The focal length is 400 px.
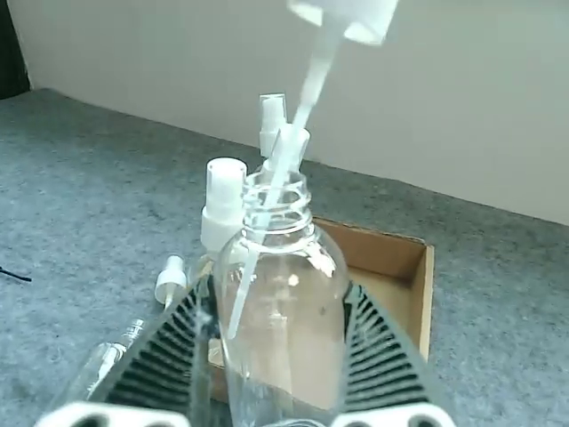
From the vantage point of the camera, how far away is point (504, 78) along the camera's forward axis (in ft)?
1.258

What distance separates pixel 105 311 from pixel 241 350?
0.715 ft

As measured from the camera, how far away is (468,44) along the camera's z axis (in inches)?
15.06

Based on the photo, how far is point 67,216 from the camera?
0.387 metres

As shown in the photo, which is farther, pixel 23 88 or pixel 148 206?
pixel 23 88

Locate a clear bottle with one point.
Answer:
(280, 311)

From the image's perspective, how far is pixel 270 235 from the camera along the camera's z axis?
0.106 meters

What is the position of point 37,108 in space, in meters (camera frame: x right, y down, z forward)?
(-0.387, -0.159, 0.605)

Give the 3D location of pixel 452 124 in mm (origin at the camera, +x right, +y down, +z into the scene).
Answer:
(167, -94, 424)

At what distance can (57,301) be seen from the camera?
11.79 inches

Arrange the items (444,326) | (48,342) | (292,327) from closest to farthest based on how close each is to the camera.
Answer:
(292,327)
(48,342)
(444,326)

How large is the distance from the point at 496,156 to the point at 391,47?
157mm

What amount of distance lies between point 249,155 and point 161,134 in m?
0.134

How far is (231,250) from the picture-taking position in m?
0.115

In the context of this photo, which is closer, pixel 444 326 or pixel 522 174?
pixel 444 326

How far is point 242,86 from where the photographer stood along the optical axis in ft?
1.673

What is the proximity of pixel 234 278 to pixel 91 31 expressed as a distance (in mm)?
601

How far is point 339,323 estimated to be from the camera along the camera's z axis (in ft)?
0.380
